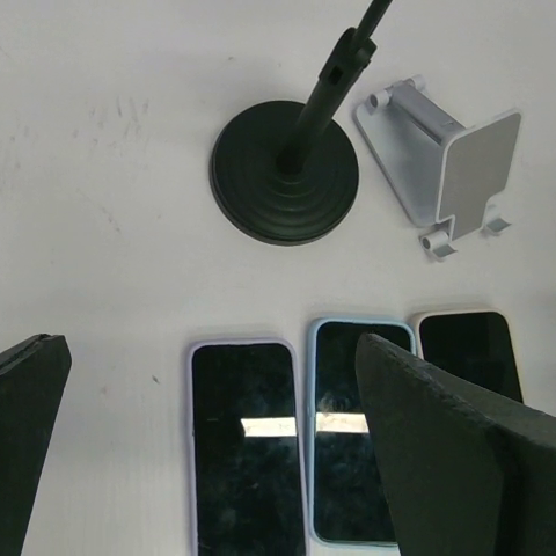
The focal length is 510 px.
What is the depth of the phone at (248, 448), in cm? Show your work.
Physical span ≈ 7.2 cm
Edge pixels: (192, 450), (301, 447)
Span in the image = sqrt((301 - 192)^2 + (450 - 447)^2) = 109 px
Distance = focal length * physical span / span in the image = 510 * 7.2 / 109 = 33.7 cm
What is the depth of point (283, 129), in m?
0.38
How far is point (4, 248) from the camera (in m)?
0.36
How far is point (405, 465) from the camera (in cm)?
11.0
